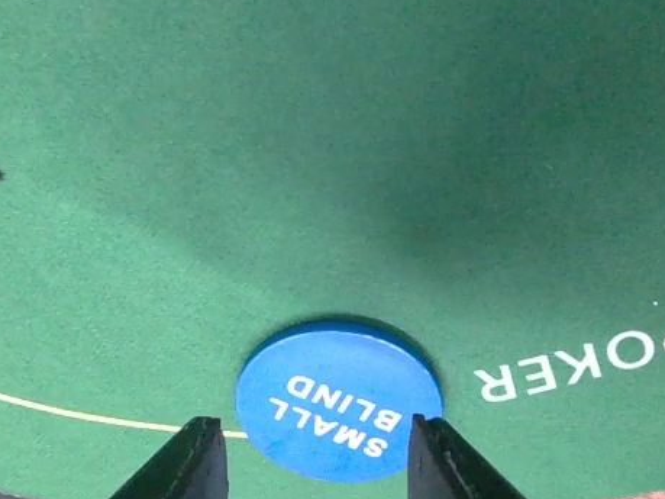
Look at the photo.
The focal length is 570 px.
What's the depth of the blue disc in this frame (mm)? 130
Taking 200 millimeters as the threshold, is pixel (132, 105) beyond it from the camera? No.
